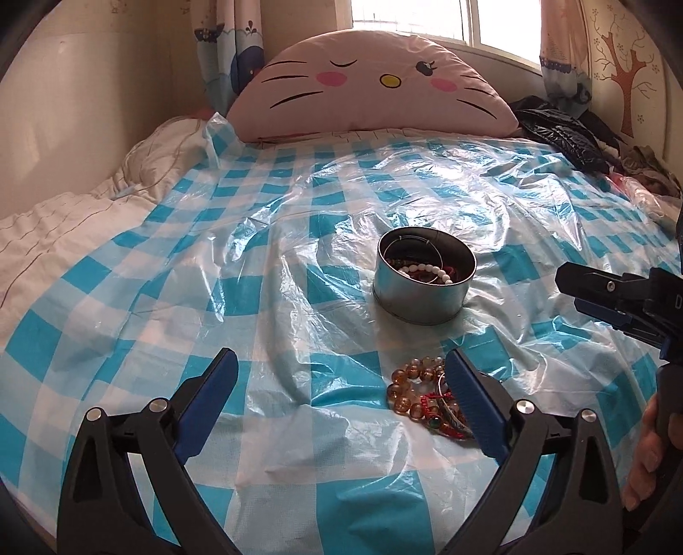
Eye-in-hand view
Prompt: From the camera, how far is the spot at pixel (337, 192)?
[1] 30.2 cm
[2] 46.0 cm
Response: [2]

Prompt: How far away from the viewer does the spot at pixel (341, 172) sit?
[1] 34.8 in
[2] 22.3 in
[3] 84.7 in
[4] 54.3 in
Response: [2]

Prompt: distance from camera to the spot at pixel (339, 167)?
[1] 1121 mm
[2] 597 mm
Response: [2]

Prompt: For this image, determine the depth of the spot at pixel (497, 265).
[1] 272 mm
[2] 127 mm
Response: [1]

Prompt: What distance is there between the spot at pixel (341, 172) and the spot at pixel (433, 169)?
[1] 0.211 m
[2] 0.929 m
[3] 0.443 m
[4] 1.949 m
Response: [1]

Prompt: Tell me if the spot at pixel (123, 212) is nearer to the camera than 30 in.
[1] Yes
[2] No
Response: [1]

